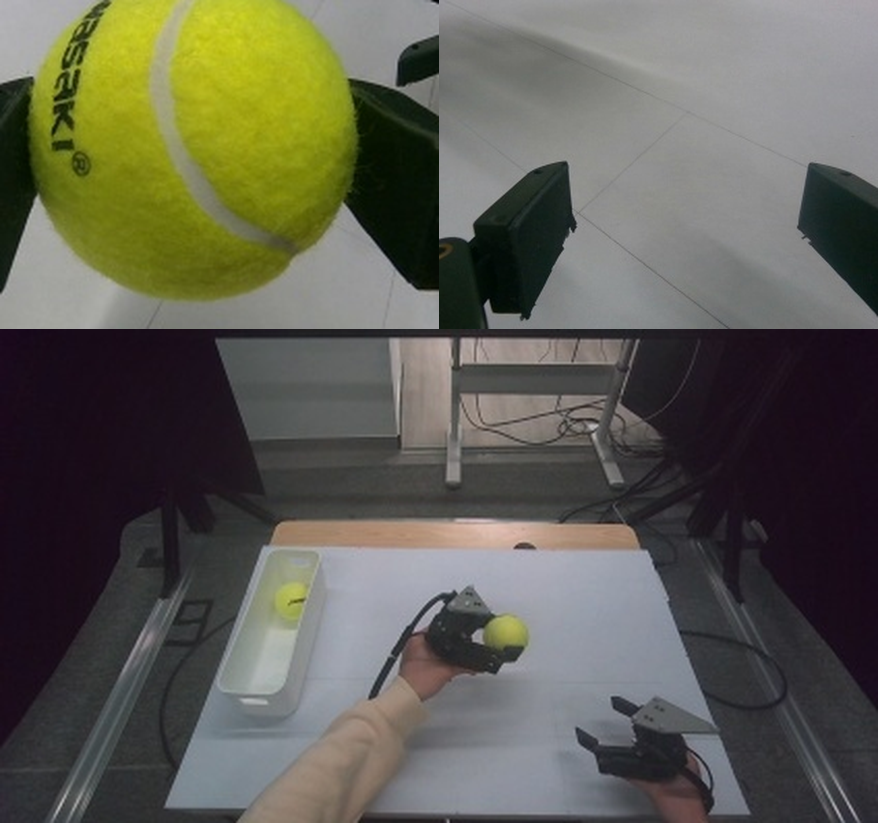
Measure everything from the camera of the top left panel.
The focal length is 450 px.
In camera coordinates, the spot at x=141, y=67 has a depth of 7.5 cm.
In this image, the depth of the spot at x=87, y=104 is roughly 7.7 cm.
Looking through the camera, the tennis ball near x=193, y=135 is about 7.4 cm away.
Between the spot at x=347, y=232 and the spot at x=295, y=2, the more distant from the lens is the spot at x=295, y=2.
Between the spot at x=342, y=321 and the tennis ball near x=193, y=135, the distance is 16.7 cm.
A straight line from the spot at x=347, y=232 to the spot at x=87, y=104 would be 19.1 cm long.
